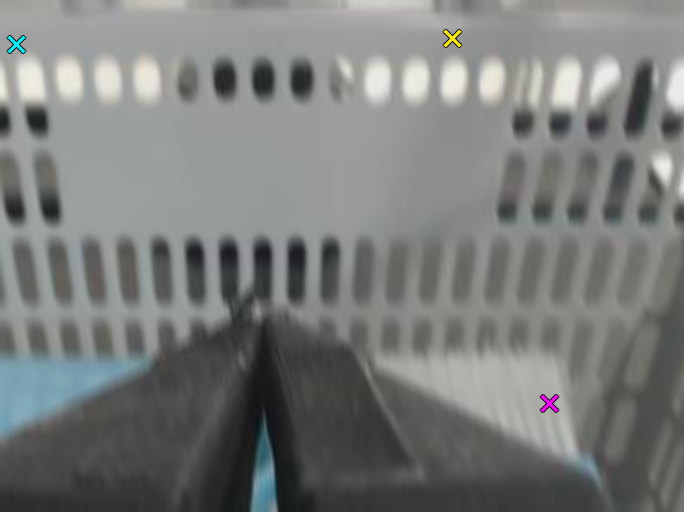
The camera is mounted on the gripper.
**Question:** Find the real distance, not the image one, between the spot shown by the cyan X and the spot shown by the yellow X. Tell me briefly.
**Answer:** Roughly 15.6 centimetres.

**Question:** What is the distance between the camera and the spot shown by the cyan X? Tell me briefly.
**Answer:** 38.9 centimetres from the camera.

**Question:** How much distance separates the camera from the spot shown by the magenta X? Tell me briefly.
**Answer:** Roughly 48.5 centimetres from the viewpoint.

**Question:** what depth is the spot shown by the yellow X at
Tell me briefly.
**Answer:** It's about 40.1 centimetres away.

